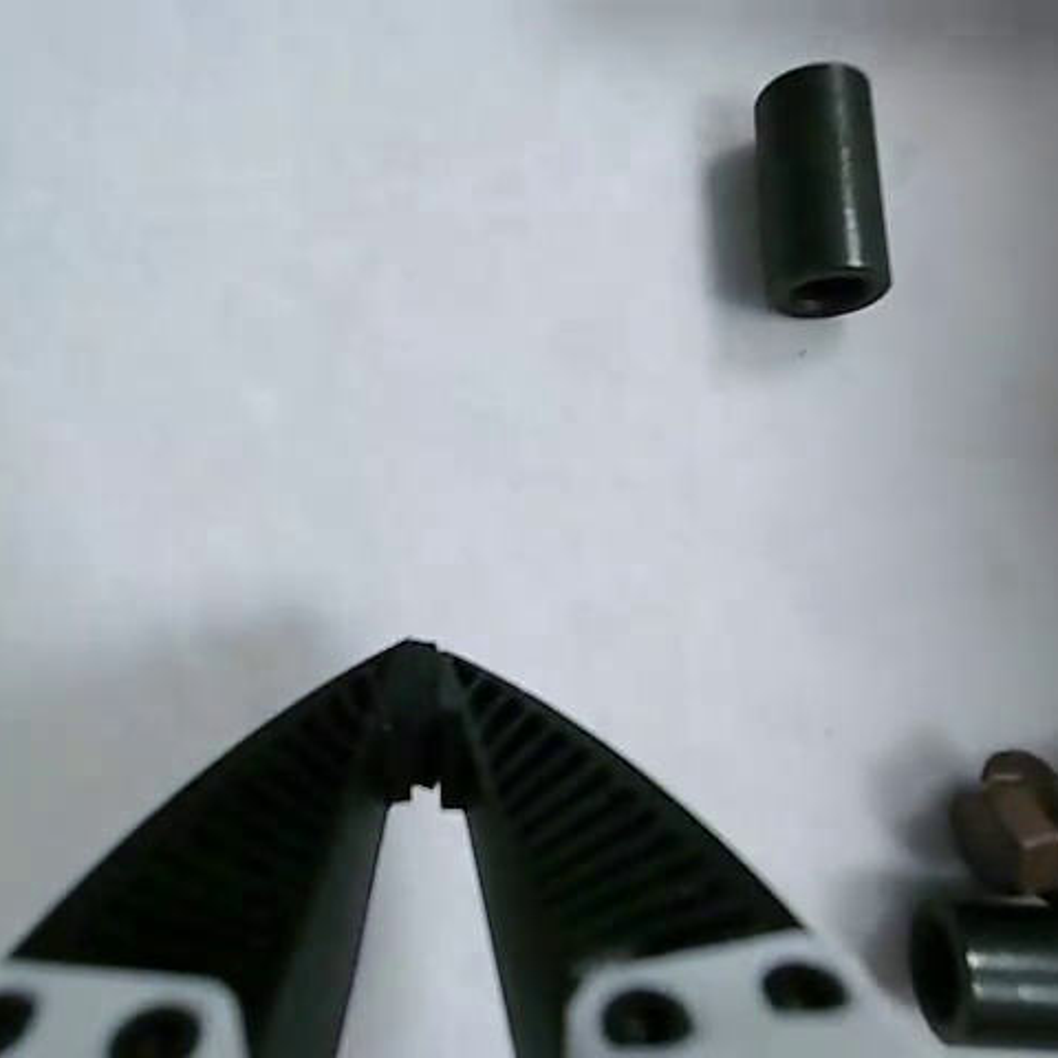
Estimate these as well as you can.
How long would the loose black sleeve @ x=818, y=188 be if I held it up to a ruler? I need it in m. About 0.039 m.
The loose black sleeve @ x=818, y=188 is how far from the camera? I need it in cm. I'd say 15.3 cm.
